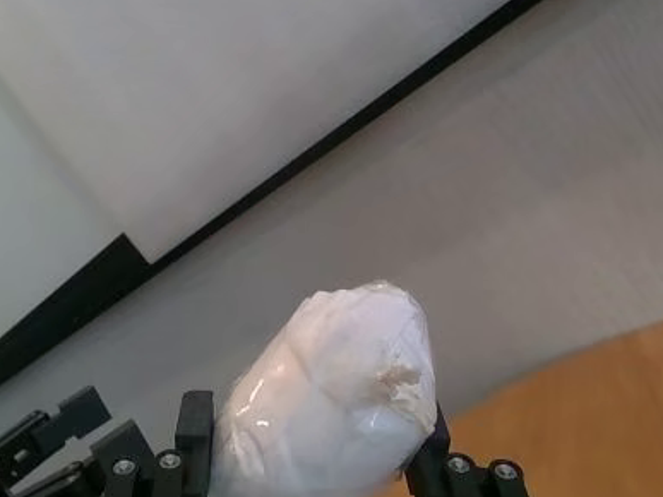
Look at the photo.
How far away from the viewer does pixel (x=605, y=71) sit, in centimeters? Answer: 43.5
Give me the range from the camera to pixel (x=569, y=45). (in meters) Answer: 0.436
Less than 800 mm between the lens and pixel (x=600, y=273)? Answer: Yes
